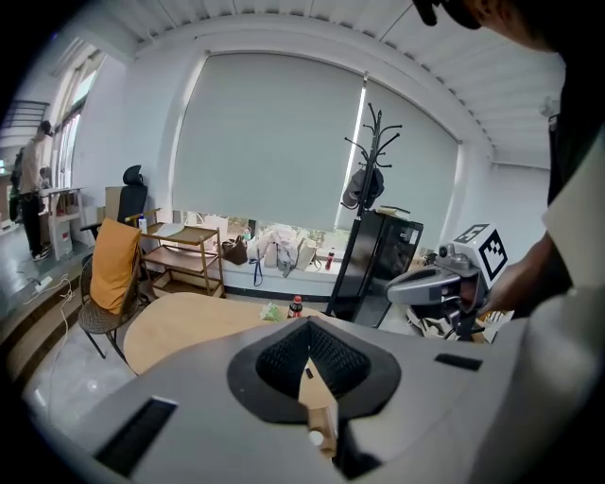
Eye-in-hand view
Pixel [398, 315] appears at a camera distance of 4.8 ft.
The distance from the camera to pixel [310, 120] is 3.6 ft.
Relative to the camera, pixel [207, 184] sits at a depth of 3.8 ft.
The z-distance from the camera to pixel [302, 216] is 4.5 ft.
The distance of pixel [244, 298] from pixel [233, 289] is about 0.5 ft.
In camera coordinates, pixel [233, 289] has a depth of 4.3 ft.
Pixel [244, 298] is at a depth of 4.3 ft.
